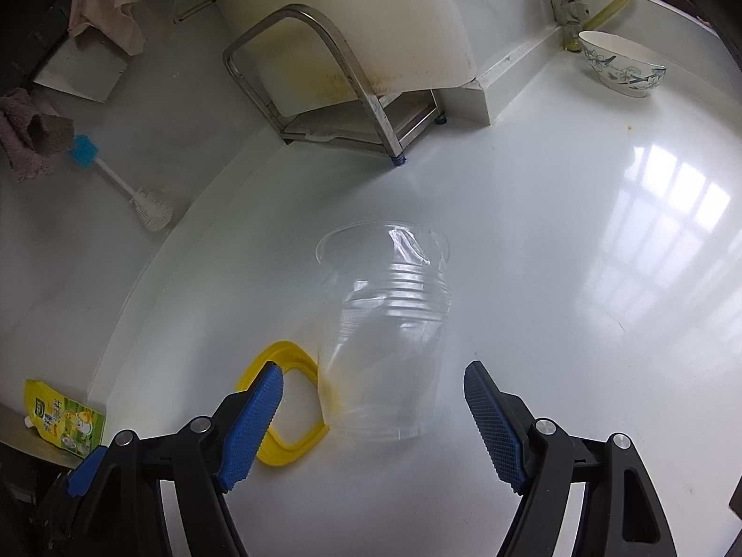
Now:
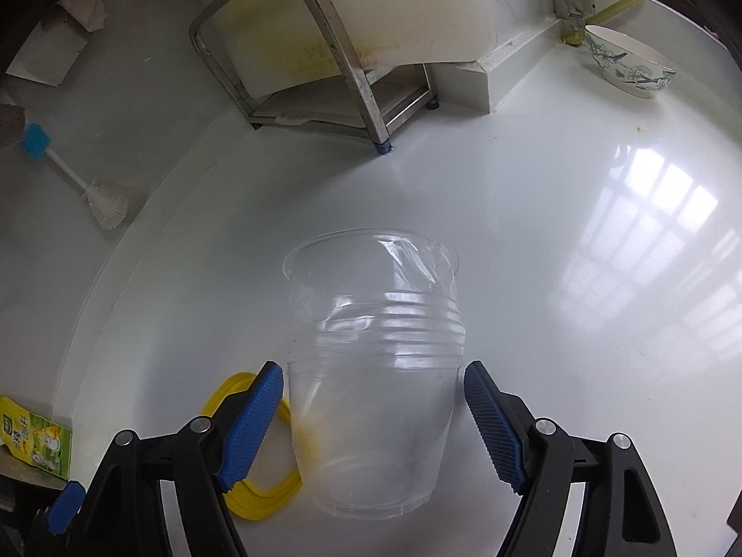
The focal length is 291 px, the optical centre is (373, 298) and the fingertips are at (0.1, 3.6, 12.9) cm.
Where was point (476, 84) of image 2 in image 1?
[475, 100]
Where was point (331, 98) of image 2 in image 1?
[352, 118]
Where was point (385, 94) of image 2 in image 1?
[400, 111]
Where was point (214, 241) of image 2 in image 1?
[254, 241]
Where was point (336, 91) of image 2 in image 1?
[356, 112]
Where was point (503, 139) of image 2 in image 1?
[501, 148]
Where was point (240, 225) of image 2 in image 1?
[277, 227]
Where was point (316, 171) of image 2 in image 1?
[343, 181]
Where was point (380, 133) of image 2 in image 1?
[394, 147]
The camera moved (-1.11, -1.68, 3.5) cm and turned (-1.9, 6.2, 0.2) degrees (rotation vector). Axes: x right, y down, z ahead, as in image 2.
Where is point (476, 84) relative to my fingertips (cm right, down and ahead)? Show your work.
In image 1: (475, 100)
Lens distortion: significant, but it mostly cancels in the depth
Without the rotation = (475, 100) rotated by (1.9, -6.2, -0.2) degrees = (442, 92)
Shift in x = 442 − 476 = -34 px
Pixels from centre = 442 − 373 = 69 px
Depth = (focal length × move right − pixels from centre × move ahead) ÷ shift = (291 × (-1.11) − 69 × 3.5) ÷ (-34) = (-323.01 − 241.5) ÷ (-34) = -564.51 ÷ (-34) = 16.6 cm
Right of the camera ≈ 7.8 cm
Down from the camera ≈ -16.2 cm
Offset = (right, down, depth) − fingertips = (7.8, -16.2, 16.6) − (0.1, 3.6, 12.9) = (7.7, -19.8, 3.7) cm
Between the fingers? no
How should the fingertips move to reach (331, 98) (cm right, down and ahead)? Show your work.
In image 1: (352, 118)
Lens distortion: too large to triangulate
Depth by eye ≈ 21.0 cm
Right of the camera ≈ -3.7 cm
Down from the camera ≈ -17.6 cm
Offset = (right, down, depth) − fingertips = (-3.7, -17.6, 21.0) − (0.1, 3.6, 12.9) = (-3.8, -21.2, 8.1) cm
Between the fingers? no
